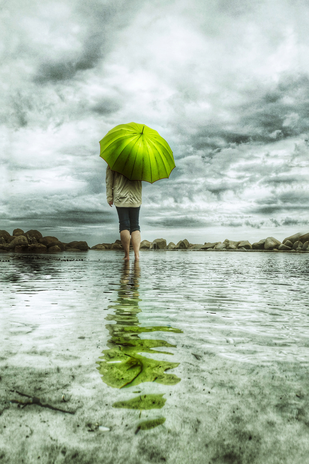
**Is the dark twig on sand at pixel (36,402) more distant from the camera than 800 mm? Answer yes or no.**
Yes

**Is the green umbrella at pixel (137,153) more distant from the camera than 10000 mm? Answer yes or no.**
No

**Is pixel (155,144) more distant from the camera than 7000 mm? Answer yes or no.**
No

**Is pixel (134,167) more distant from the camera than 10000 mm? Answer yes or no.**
No

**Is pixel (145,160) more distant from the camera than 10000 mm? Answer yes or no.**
No

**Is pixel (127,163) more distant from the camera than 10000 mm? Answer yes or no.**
No

